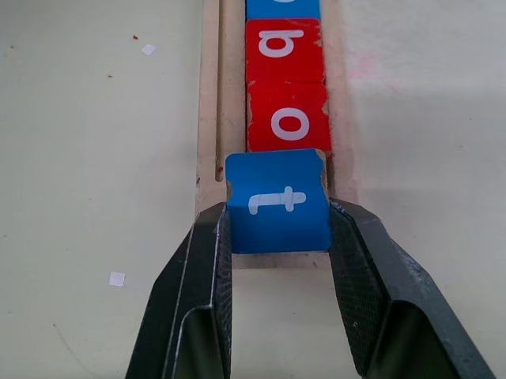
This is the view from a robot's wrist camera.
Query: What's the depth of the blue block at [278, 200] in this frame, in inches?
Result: Close to 3.7 in.
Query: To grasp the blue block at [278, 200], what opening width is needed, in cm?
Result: Maybe 3.0 cm.
